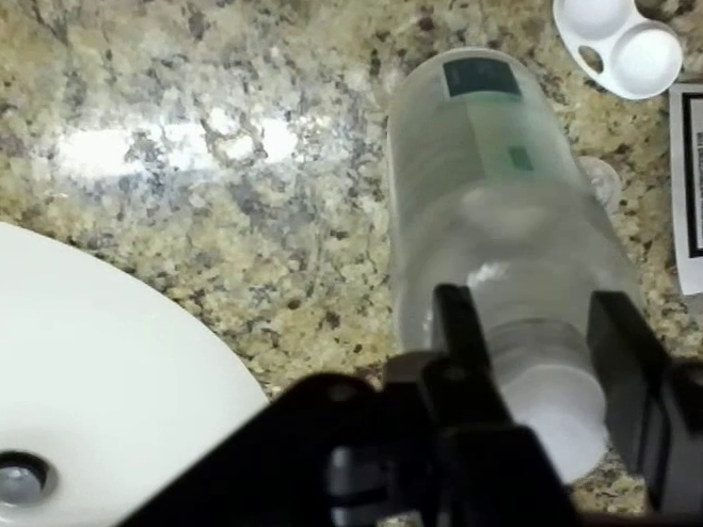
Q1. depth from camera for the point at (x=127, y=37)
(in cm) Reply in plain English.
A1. The depth of the point at (x=127, y=37) is 30.2cm.

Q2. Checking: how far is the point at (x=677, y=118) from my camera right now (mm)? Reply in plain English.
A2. The range from the camera to the point at (x=677, y=118) is 309mm.

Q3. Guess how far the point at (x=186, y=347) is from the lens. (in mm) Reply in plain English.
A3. The estimated depth of the point at (x=186, y=347) from the camera is 376mm.

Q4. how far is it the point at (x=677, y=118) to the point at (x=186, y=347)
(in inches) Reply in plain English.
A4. The real-world distance between the point at (x=677, y=118) and the point at (x=186, y=347) is approximately 9.5in.

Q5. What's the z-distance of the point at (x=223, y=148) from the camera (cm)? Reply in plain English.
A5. The camera is separated from the point at (x=223, y=148) by 32.5cm.

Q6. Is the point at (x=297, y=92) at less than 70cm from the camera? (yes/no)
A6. yes

